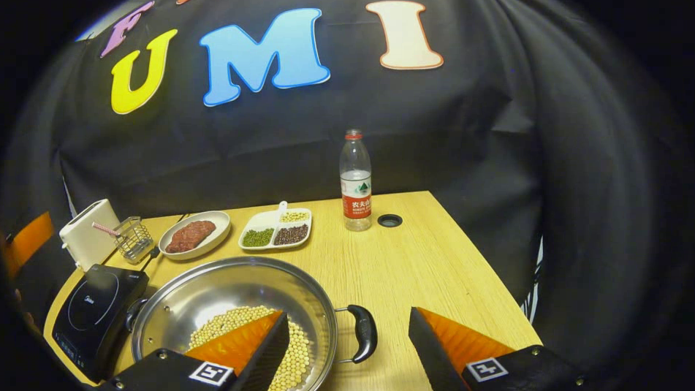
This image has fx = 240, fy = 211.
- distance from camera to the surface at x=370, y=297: 304 mm
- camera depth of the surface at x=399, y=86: 535 mm
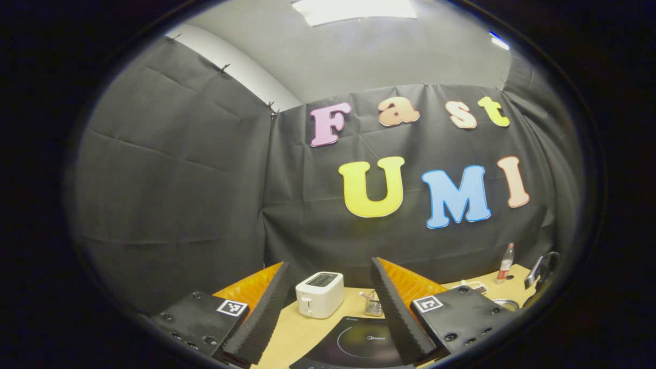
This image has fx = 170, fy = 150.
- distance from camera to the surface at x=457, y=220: 663 mm
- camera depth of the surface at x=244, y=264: 741 mm
